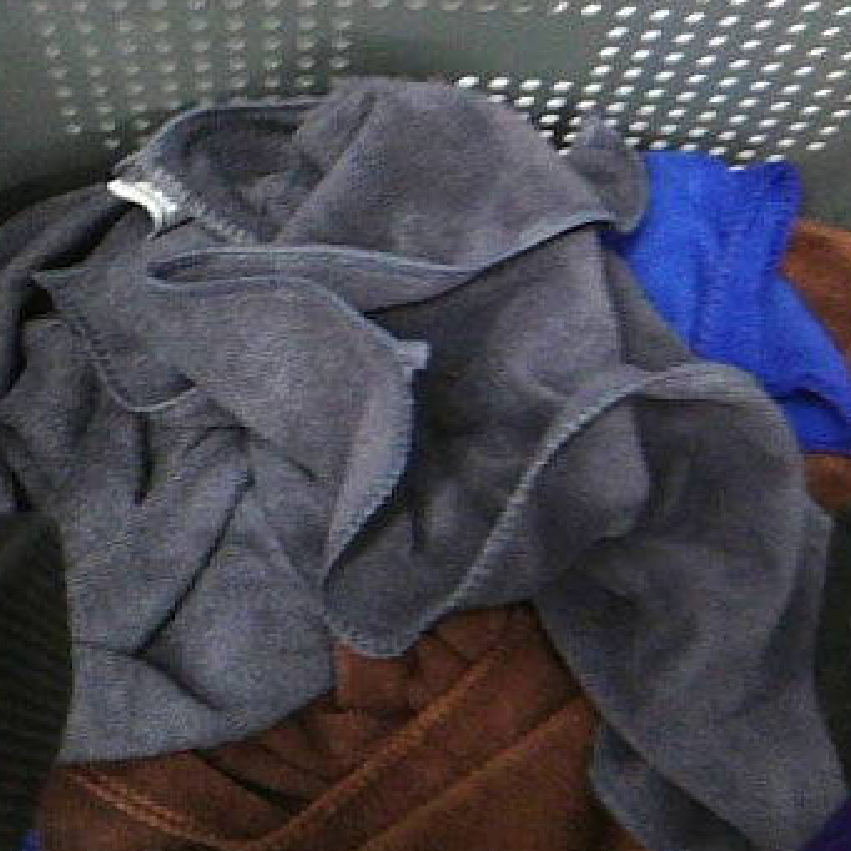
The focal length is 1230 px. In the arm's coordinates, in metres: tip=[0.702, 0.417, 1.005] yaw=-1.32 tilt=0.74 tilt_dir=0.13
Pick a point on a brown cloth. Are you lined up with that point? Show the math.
Brown cloth: pixel (400, 782)
Going straight down, the gripper lands at: (325, 690)
Offset right in the picture ≈ 0.018 m
Offset up in the picture ≈ -0.021 m
Picture right, in the arm's axes = (cos(yaw), sin(yaw)) = (cos(-1.32), sin(-1.32)) = (0.248, -0.969)
Picture up, in the arm's axes = (-sin(yaw), cos(yaw)) = (0.969, 0.248)
Move = offset right × picture right + offset up × picture up = 0.018 × (0.248, -0.969) + (-0.021) × (0.969, 0.248) = (-0.016, -0.023) m
Goal = tip + move = (0.702, 0.417) + (-0.016, -0.023) = (0.686, 0.394) m
Length of the move = √((-0.016)² + (-0.023)²) = 0.028 m
Lined up (within 0.02 m)? 0.028 ≥ 0.02, so no
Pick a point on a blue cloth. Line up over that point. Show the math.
Blue cloth: pixel (722, 265)
Going straight down, the gripper lands at: (325, 690)
Offset right in the picture ≈ 0.117 m
Offset up in the picture ≈ 0.126 m
Picture right, in the arm's axes = (cos(yaw), sin(yaw)) = (cos(-1.32), sin(-1.32)) = (0.248, -0.969)
Picture up, in the arm's axes = (-sin(yaw), cos(yaw)) = (0.969, 0.248)
Move = offset right × picture right + offset up × picture up = 0.117 × (0.248, -0.969) + 0.126 × (0.969, 0.248) = (0.151, -0.082) m
Goal = tip + move = (0.702, 0.417) + (0.151, -0.082) = (0.853, 0.335) m
Length of the move = √(0.151² + (-0.082)²) = 0.172 m
Lined up before the move (within 0.02 m)? 0.172 ≥ 0.02, so no
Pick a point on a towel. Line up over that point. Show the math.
Towel: pixel (400, 455)
Going straight down, the gripper lands at: (325, 690)
Offset right in the picture ≈ 0.011 m
Offset up in the picture ≈ 0.048 m
Picture right, in the arm's axes = (cos(yaw), sin(yaw)) = (cos(-1.32), sin(-1.32)) = (0.248, -0.969)
Picture up, in the arm's axes = (-sin(yaw), cos(yaw)) = (0.969, 0.248)
Move = offset right × picture right + offset up × picture up = 0.011 × (0.248, -0.969) + 0.048 × (0.969, 0.248) = (0.049, 0.001) m
Goal = tip + move = (0.702, 0.417) + (0.049, 0.001) = (0.751, 0.418) m
Length of the move = √(0.049² + 0.001²) = 0.049 m
Lined up before the move (within 0.02 m)? 0.049 ≥ 0.02, so no
